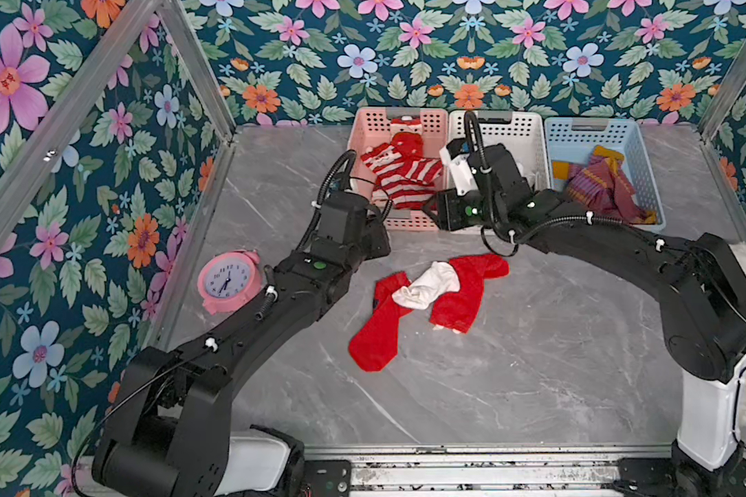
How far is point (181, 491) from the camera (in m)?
0.41
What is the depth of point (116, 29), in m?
0.84
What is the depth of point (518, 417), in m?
0.82
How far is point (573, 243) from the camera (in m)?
0.62
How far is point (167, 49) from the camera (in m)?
1.03
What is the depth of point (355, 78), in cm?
115.7
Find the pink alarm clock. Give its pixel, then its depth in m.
(224, 278), 0.943 m
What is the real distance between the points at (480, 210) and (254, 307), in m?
0.36
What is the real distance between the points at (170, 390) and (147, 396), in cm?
4.0
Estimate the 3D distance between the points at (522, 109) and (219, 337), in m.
0.89
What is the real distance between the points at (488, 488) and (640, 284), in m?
0.44
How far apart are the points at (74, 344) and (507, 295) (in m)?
0.71
